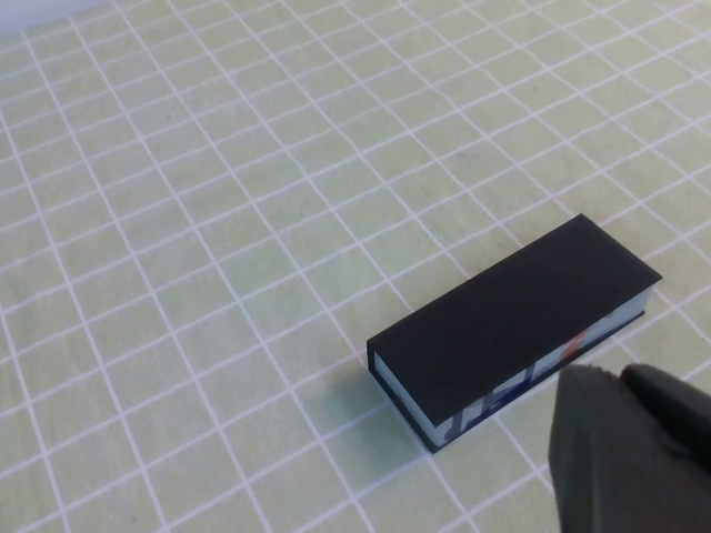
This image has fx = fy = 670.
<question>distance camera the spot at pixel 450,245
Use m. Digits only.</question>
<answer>0.476</answer>
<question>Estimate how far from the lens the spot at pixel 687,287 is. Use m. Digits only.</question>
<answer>0.440</answer>
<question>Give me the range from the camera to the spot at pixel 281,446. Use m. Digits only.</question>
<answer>0.396</answer>
